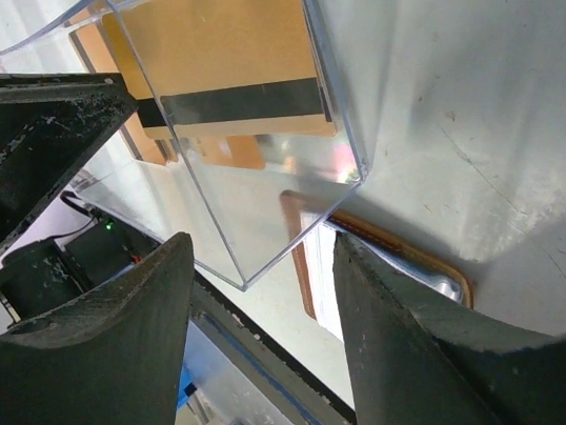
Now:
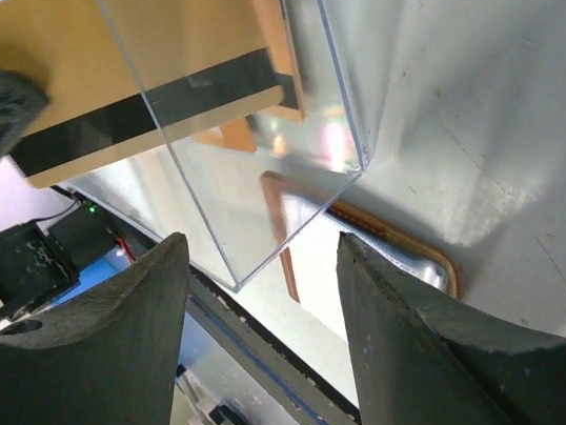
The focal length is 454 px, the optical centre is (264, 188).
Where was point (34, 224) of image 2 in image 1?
[52, 241]
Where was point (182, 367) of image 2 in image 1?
[193, 386]
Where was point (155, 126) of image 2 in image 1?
moved
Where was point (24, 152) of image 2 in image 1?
moved
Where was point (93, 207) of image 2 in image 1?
[109, 225]
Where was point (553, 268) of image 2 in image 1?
out of view
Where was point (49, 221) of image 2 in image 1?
[67, 238]
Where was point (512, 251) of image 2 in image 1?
[525, 267]
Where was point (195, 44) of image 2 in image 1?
[223, 71]
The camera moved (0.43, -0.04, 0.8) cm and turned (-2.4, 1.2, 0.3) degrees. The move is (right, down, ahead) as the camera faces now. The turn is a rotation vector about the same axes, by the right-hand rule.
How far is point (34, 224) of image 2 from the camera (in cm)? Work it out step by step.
Same point in image 1: (52, 241)
Lens distortion: small
With the camera's turn undone = (52, 241) rotated by (2.4, -1.2, -0.3) degrees = (41, 223)
Shift in x = 41 - 34 = 7 px, too small to triangulate
Depth by eye: about 48.4 cm
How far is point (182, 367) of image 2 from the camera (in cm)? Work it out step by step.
Same point in image 1: (193, 386)
Lens distortion: small
With the camera's turn undone = (193, 386) rotated by (2.4, -1.2, -0.3) degrees = (186, 365)
Shift in x = 186 - 182 = 4 px, too small to triangulate
Depth by eye: about 86.8 cm
